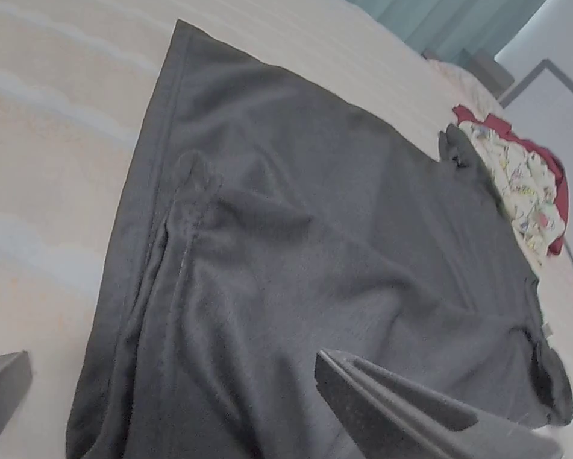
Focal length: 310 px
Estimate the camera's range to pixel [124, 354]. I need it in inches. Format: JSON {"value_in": 3.6}
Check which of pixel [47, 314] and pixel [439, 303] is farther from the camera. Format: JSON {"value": "pixel [439, 303]"}
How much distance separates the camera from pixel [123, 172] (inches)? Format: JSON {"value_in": 5.1}
